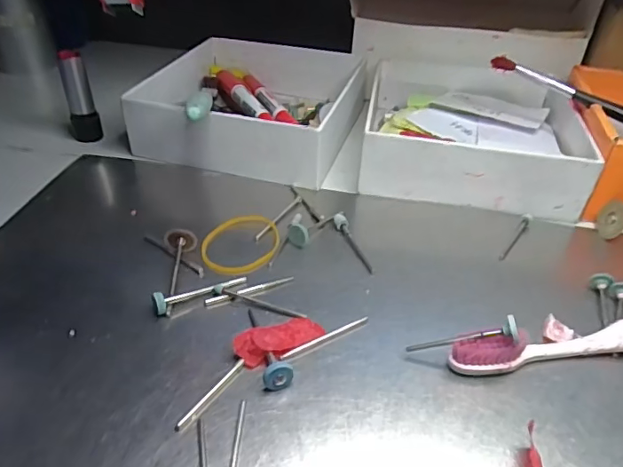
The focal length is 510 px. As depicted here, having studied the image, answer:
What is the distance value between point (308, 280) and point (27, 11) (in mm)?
369

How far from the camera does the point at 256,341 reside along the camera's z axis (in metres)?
0.206

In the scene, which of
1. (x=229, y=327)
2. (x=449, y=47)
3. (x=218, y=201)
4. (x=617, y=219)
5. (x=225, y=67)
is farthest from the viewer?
(x=225, y=67)

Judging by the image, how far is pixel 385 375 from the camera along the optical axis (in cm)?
20.2

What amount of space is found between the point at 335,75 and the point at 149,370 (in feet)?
0.992

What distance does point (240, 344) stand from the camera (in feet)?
0.668

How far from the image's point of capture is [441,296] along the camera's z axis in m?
0.296

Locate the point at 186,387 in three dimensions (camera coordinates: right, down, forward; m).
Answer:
(-0.048, 0.060, 0.195)

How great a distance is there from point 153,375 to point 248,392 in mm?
39

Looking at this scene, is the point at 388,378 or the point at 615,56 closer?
the point at 388,378

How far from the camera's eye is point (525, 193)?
0.290 m

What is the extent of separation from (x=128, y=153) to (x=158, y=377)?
19.4 centimetres

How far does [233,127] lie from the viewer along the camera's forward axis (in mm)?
303

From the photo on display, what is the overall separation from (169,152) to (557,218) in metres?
0.241

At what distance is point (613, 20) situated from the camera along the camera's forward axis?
0.347 meters

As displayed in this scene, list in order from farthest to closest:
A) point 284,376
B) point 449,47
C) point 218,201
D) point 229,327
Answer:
point 449,47
point 218,201
point 229,327
point 284,376

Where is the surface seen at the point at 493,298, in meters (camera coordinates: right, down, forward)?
(0.108, 0.039, 0.300)

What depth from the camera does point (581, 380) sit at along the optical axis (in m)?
0.202

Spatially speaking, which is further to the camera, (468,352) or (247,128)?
(247,128)

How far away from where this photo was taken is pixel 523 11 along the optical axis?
1.462 feet

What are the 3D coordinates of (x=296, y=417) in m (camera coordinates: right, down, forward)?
(-0.005, 0.068, 0.186)

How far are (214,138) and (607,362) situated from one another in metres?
0.238
